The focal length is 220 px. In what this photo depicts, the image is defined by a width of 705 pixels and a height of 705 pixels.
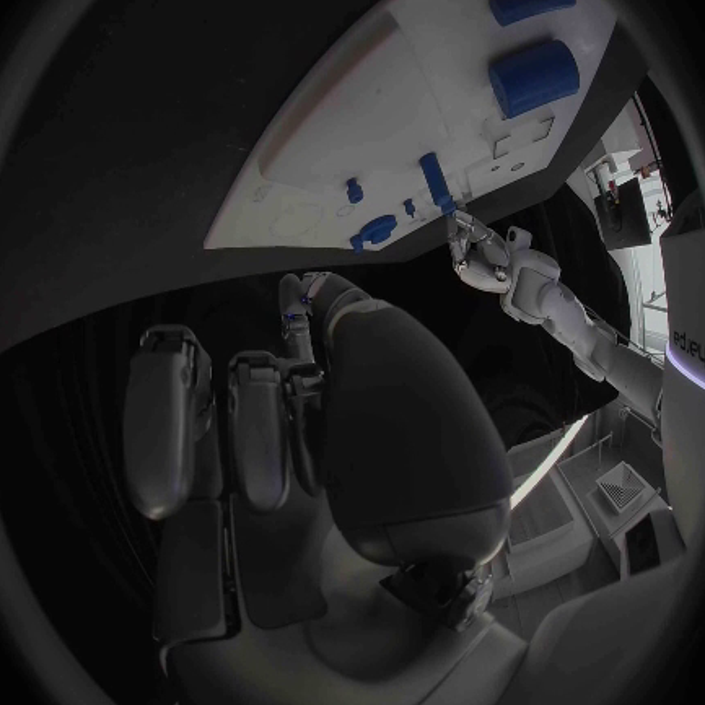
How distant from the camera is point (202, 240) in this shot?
17.2cm

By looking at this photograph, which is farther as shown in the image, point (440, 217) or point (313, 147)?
point (440, 217)

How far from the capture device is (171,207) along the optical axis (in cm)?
11.4

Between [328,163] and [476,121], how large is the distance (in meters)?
0.143

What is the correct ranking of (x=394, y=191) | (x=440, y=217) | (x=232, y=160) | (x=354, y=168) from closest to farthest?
1. (x=232, y=160)
2. (x=354, y=168)
3. (x=394, y=191)
4. (x=440, y=217)

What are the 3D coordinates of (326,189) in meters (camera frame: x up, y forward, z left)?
(0.105, 0.157, 0.020)

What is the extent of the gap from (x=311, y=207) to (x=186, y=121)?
0.144 m

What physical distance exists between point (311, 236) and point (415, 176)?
148 mm

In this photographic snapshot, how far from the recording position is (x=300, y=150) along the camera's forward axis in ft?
0.347

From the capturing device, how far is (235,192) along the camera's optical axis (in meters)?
0.132

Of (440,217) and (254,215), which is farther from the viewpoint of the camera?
(440,217)

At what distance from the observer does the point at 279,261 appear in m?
0.318

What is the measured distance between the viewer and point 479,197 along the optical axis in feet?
1.165

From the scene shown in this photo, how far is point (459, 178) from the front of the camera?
0.239 m

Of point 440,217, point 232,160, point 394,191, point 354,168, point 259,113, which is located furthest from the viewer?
point 440,217

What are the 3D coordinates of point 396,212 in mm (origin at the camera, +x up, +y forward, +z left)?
(167, 299, -68)

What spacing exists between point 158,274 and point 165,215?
0.298 feet

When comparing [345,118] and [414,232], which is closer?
[345,118]

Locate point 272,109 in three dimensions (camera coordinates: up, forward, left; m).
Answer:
(0.113, 0.091, 0.045)

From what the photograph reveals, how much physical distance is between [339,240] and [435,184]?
0.192 meters

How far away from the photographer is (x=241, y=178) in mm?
123

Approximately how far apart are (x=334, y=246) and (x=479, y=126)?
0.834 ft

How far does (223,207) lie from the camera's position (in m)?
0.143
